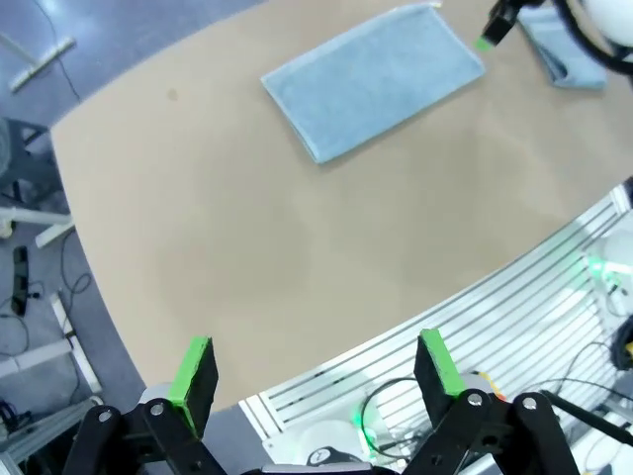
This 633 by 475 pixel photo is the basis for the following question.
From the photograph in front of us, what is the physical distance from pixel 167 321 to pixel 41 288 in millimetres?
1435

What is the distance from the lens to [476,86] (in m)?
0.539

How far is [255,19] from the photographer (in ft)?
1.767

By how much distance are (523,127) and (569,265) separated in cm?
35.6

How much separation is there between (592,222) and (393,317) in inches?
23.12

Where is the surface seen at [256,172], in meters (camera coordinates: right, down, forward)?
(-0.089, -0.109, 0.534)

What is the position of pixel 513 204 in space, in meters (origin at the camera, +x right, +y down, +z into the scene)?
(0.332, -0.067, 0.536)

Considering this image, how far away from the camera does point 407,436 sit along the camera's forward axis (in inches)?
25.88

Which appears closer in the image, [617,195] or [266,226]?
[266,226]

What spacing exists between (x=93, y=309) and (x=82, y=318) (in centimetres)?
8.3

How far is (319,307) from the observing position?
530 millimetres

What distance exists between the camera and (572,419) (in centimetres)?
67.0

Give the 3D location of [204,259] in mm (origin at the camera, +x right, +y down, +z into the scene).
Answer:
(-170, 23, 531)

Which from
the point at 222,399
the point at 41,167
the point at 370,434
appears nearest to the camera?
the point at 222,399

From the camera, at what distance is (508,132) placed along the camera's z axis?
0.538 m

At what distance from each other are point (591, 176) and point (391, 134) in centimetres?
41.8

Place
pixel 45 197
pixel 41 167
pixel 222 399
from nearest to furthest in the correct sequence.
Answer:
pixel 222 399 → pixel 41 167 → pixel 45 197

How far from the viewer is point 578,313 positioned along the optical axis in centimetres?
67.2

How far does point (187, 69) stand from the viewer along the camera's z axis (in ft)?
1.757

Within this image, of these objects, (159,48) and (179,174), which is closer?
(179,174)

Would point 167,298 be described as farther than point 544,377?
No

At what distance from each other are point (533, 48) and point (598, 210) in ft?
1.377

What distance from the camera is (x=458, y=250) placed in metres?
0.534
